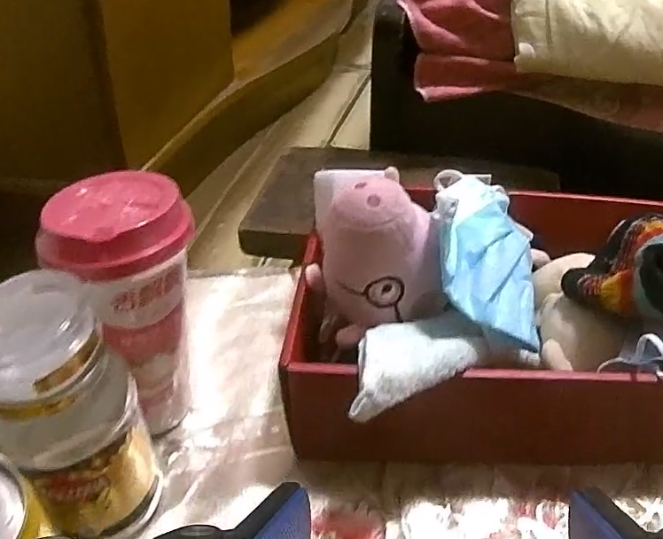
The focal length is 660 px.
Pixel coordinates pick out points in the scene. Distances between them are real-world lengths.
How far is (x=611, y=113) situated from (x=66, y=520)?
54.3 cm

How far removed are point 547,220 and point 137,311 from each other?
290 mm

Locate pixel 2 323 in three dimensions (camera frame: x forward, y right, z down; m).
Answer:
(0.260, -0.143, 0.019)

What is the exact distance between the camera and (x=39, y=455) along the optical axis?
0.262m

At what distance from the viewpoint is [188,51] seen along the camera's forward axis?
0.935 meters

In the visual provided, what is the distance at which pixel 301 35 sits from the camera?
1.305 meters

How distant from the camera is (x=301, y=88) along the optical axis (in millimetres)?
1311

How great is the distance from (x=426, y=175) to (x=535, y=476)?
0.340 m

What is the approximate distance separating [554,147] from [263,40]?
32.52 inches

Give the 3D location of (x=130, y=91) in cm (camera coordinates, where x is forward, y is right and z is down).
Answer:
(81.9, -26.6, -23.3)

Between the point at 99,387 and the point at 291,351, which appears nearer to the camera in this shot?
the point at 99,387

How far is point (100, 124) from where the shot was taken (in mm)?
806

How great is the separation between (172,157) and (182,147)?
29 mm

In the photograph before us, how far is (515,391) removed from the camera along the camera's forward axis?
1.025 feet

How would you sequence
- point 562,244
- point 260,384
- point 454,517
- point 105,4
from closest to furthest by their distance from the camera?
point 454,517
point 260,384
point 562,244
point 105,4

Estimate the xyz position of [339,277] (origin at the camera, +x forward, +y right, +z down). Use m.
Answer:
(0.349, 0.004, 0.004)

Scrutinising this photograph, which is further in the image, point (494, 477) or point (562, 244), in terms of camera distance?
point (562, 244)

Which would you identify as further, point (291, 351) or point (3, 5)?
point (3, 5)

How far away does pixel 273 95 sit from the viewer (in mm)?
1214

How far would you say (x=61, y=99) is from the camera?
2.603 feet

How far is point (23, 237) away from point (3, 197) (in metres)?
0.073

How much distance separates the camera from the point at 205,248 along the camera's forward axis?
37.22 inches

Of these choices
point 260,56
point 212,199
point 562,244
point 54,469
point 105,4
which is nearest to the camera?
point 54,469
